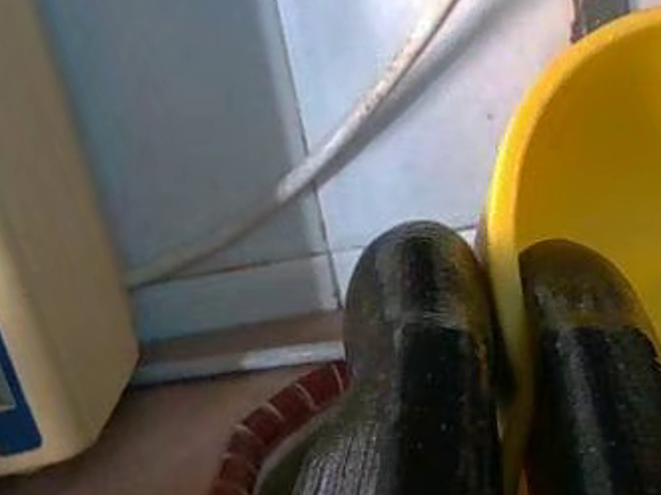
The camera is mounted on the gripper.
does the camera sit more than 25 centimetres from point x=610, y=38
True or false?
false
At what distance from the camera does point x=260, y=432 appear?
37.7 centimetres
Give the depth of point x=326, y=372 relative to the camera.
41.0 centimetres
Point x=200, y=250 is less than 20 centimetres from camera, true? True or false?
false
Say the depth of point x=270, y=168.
46.3 centimetres
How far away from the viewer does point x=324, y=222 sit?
47.0 centimetres
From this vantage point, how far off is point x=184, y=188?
46.7 centimetres
